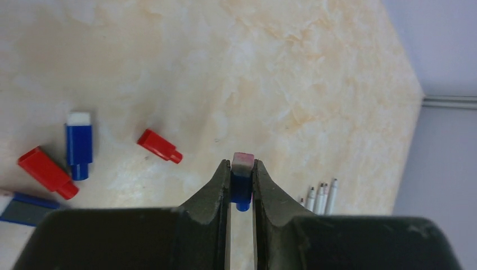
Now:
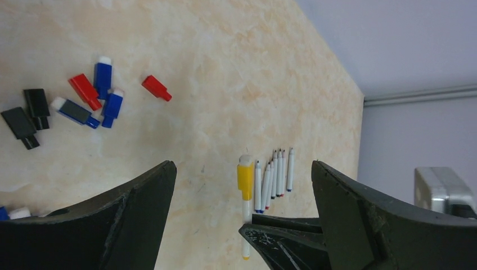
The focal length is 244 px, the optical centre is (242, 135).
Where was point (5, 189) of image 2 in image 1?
out of view
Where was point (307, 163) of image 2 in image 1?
[349, 190]
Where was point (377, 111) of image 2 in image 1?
[435, 113]
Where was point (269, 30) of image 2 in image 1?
[331, 25]
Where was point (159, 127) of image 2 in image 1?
[168, 193]
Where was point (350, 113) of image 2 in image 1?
[405, 119]
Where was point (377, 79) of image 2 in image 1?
[449, 79]
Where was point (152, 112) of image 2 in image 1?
[159, 175]
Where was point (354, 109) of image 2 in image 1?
[410, 114]
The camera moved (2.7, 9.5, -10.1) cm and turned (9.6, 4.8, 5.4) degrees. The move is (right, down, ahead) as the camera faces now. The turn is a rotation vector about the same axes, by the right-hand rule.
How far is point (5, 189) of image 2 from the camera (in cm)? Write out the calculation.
In image 1: out of view, so can't triangulate
Depth: about 18.7 cm
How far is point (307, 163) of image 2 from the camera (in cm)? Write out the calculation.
In image 1: (349, 190)
Lens distortion: small
With the camera's turn undone = (349, 190) rotated by (-9.6, -4.8, -5.4) degrees = (337, 223)
Shift in y = 223 - 163 = 60 px
Pixels from centre = 223 - 135 = 88 px
Depth = (focal length * move down - pixels from centre * move ahead) / shift = (244 * 9.5 - 88 * (-10.1)) / 60 = (2318 - (-888.8)) / 60 = 3206.8 / 60 = 53.4 cm
